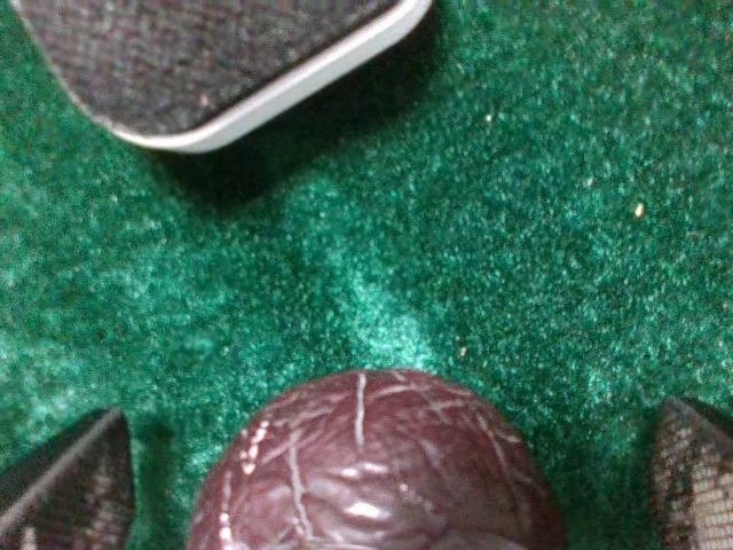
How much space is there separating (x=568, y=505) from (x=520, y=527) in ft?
0.156

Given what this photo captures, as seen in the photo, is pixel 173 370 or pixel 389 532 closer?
pixel 389 532

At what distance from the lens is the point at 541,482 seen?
0.105m

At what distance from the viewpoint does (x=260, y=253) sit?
0.425 ft

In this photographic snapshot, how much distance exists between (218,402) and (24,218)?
0.161 ft

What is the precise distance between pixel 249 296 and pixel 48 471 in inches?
1.97

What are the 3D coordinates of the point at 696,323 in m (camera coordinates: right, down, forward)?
(0.060, 0.009, 0.130)

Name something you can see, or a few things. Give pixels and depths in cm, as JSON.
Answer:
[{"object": "dark maroon ball", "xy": [378, 470], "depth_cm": 9.3}]

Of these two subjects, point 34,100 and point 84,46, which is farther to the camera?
point 34,100

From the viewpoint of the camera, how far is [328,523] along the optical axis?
0.089m

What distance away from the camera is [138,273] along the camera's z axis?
0.428ft

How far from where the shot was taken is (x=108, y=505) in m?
0.103

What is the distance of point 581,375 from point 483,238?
32 mm

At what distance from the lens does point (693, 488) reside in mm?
100

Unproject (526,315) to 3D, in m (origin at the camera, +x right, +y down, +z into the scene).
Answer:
(0.029, 0.008, 0.130)

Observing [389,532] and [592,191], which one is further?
[592,191]

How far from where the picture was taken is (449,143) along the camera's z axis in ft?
0.410

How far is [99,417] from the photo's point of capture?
0.105 meters
